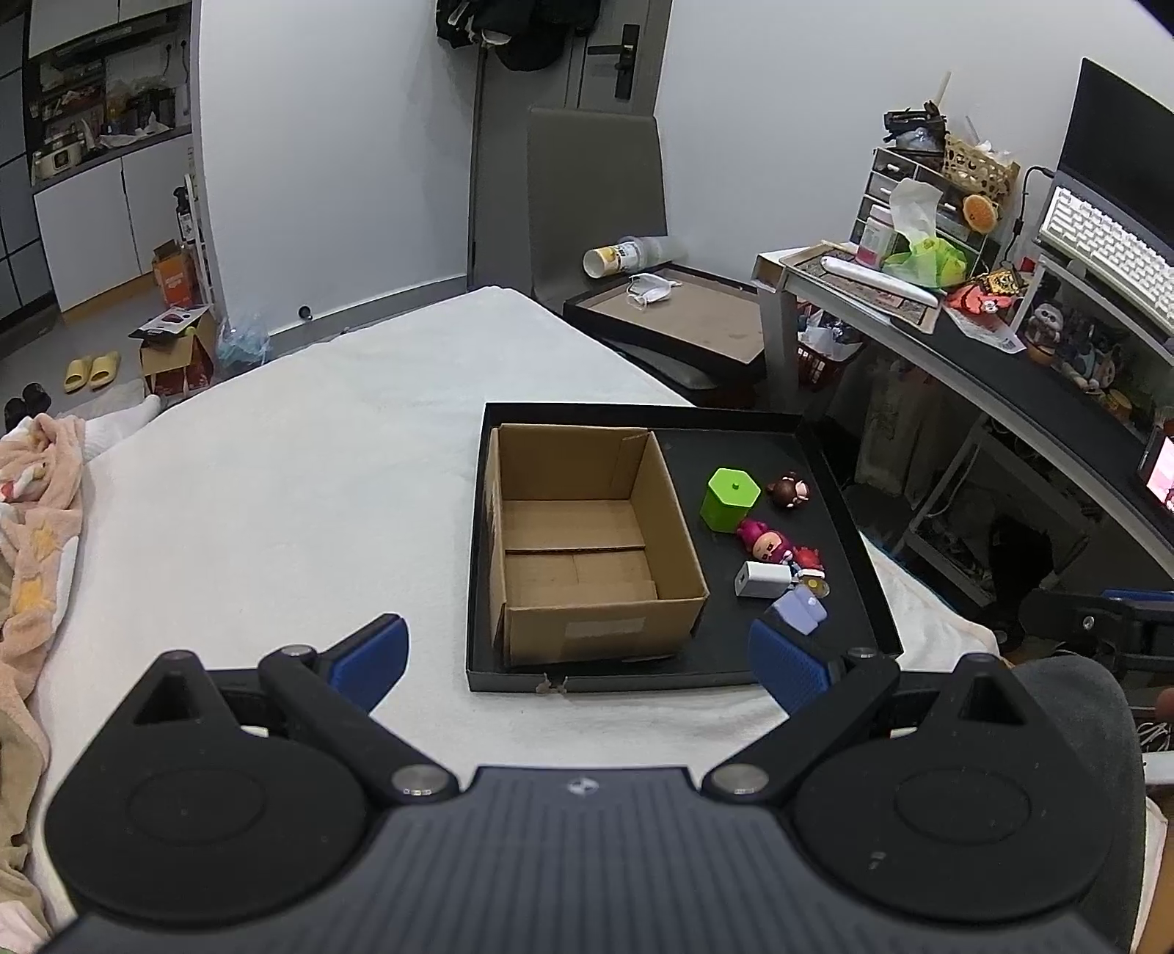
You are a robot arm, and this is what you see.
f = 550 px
Query: Which is closest to the camera between the cluttered desk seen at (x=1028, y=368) and the grey chair?
Result: The cluttered desk
Query: Give me the width of the green hexagonal block, please. [cm]
Result: Approximately 5.0 cm
Query: length the green hexagonal block please
[cm]
Result: Approximately 7.2 cm
Query: The pink figurine seen at (x=764, y=544) — depth? [cm]
Result: Approximately 52.7 cm
Query: Which is closer to the camera if you compare the brown-haired figurine seen at (x=789, y=491) and the white charger?
Result: The white charger
